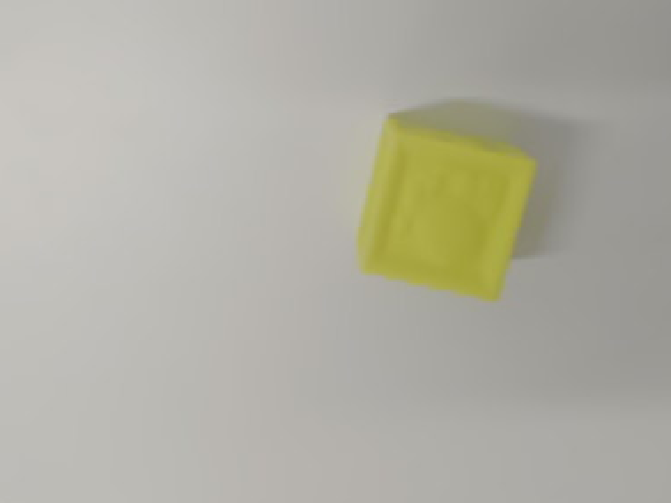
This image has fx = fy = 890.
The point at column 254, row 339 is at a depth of 0.394 m.
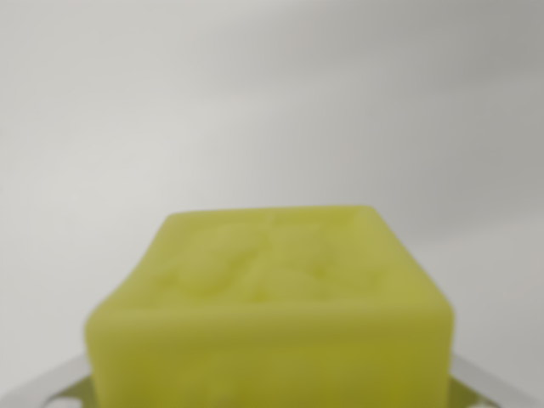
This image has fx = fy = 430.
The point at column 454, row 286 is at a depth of 0.391 m.
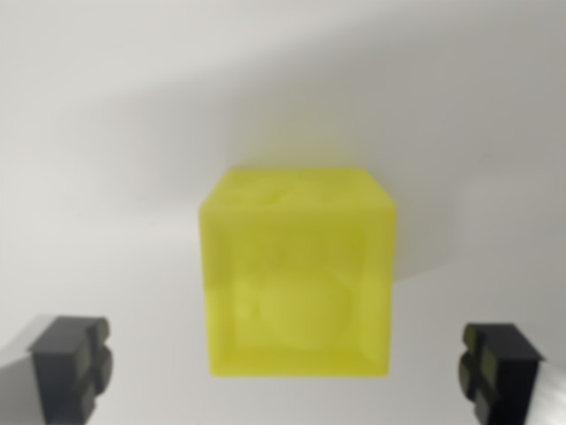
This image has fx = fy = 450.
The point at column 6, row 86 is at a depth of 0.163 m.
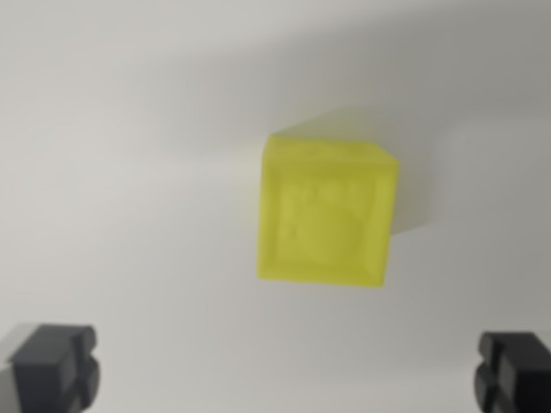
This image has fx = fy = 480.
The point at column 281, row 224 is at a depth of 0.198 m.
